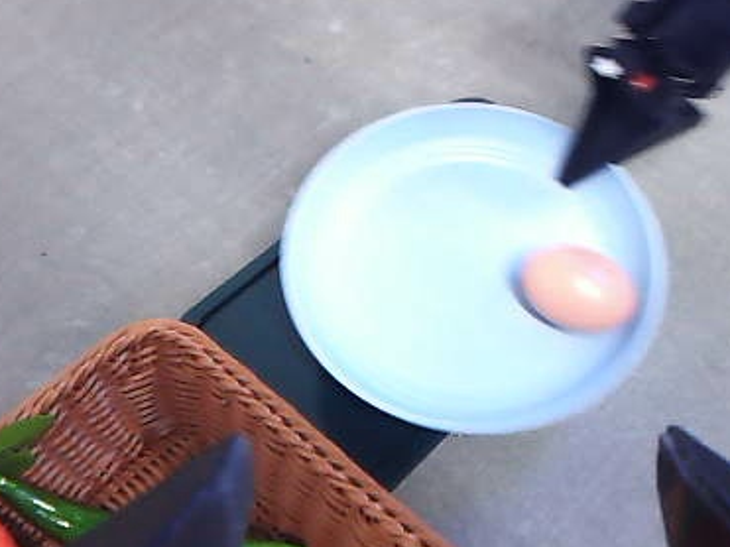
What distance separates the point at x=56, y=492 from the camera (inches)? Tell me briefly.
18.7 inches or so.
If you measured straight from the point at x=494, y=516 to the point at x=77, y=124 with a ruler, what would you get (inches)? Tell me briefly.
Somewhere around 16.0 inches.
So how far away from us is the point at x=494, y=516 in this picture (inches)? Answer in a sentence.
The depth is 18.4 inches.
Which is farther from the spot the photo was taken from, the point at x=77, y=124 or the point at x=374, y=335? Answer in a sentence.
The point at x=77, y=124 is deeper.
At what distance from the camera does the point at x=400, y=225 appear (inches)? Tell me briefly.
Roughly 21.7 inches.
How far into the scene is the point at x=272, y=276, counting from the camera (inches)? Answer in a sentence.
That's 22.2 inches.
